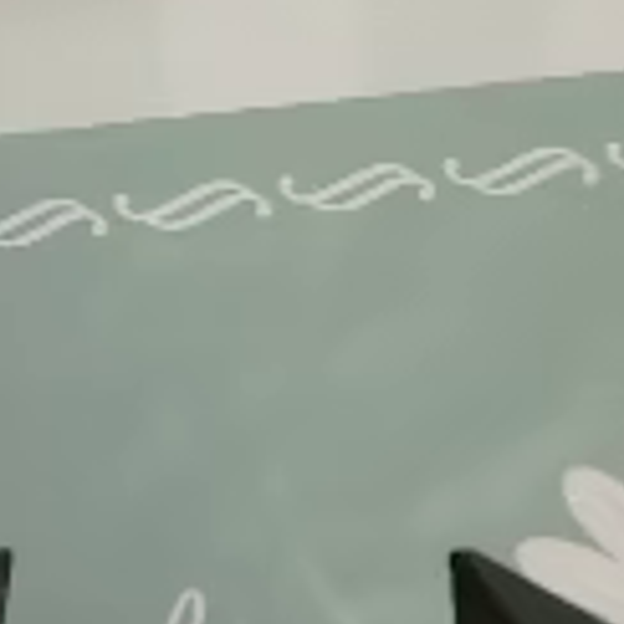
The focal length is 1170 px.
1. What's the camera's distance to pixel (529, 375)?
28.2 cm.
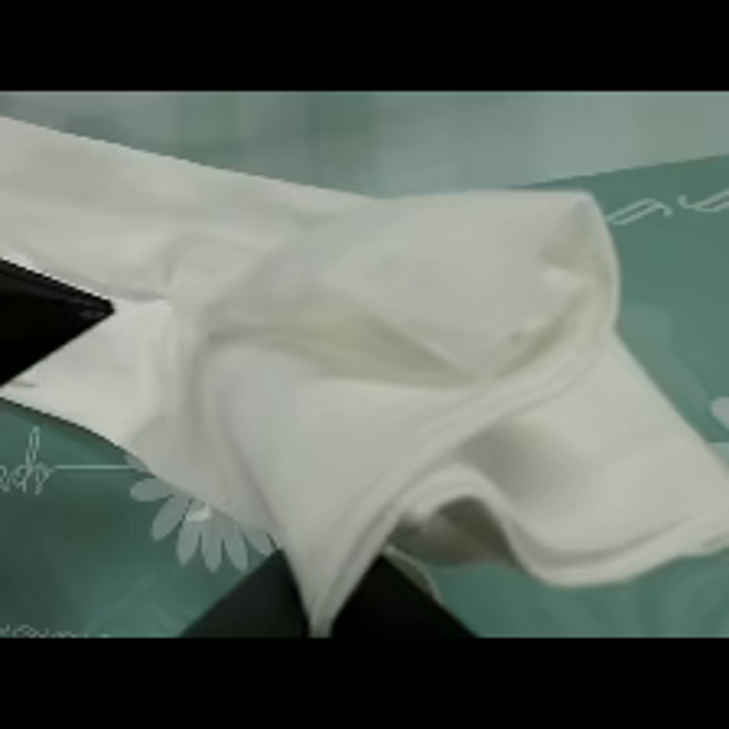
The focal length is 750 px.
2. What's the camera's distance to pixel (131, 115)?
44.1 cm.
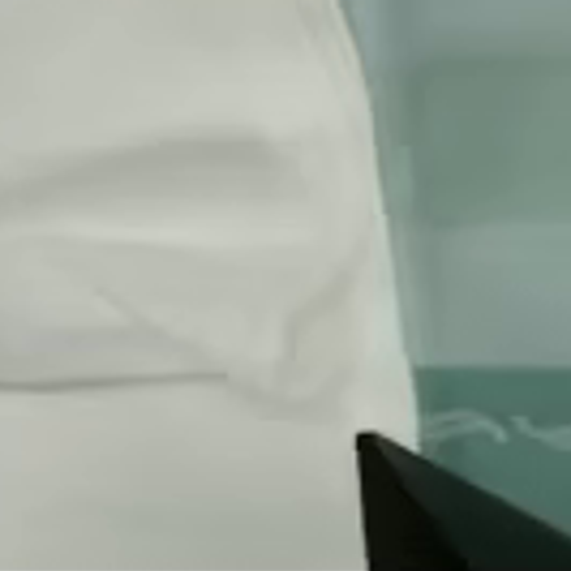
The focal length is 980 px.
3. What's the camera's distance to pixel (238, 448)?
30.9 cm.
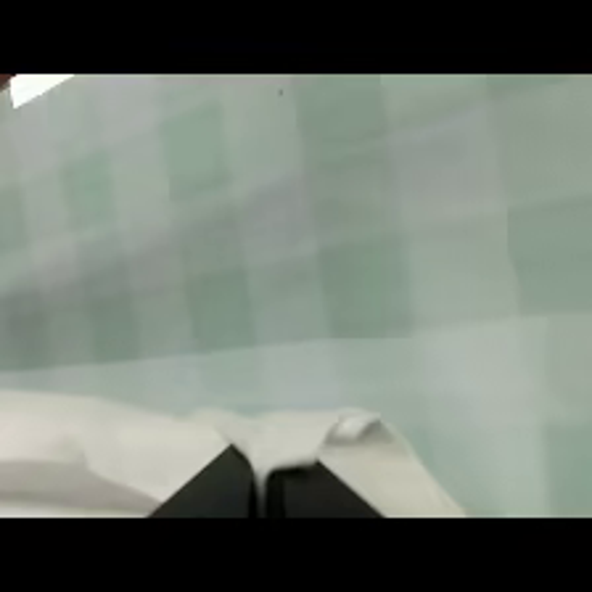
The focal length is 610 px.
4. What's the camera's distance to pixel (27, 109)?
36.8 cm.
